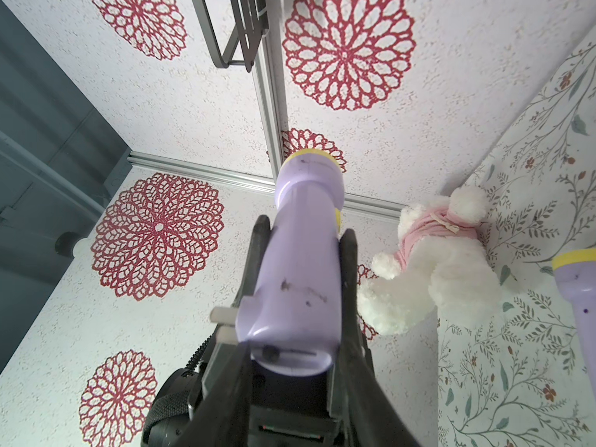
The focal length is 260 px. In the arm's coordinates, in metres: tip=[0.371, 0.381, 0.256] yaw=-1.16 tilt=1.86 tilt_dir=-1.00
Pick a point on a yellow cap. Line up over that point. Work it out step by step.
Yellow cap: at (589, 255)
Where the gripper would land: (296, 357)
Gap right in the picture ≈ 0.163 m
Gap up in the picture ≈ 0.048 m
Picture right, in the arm's axes = (cos(yaw), sin(yaw)) = (cos(-1.16), sin(-1.16)) = (0.399, -0.917)
Picture up, in the arm's axes = (-sin(yaw), cos(yaw)) = (0.917, 0.399)
Move = gap right × picture right + gap up × picture up = 0.163 × (0.399, -0.917) + 0.048 × (0.917, 0.399) = (0.109, -0.130) m
New position = tip + move = (0.371, 0.381) + (0.109, -0.130) = (0.480, 0.251) m
Length of the move = √(0.109² + (-0.130)²) = 0.170 m
Lined up before the move (within 0.02 m)? 0.170 ≥ 0.02, so no
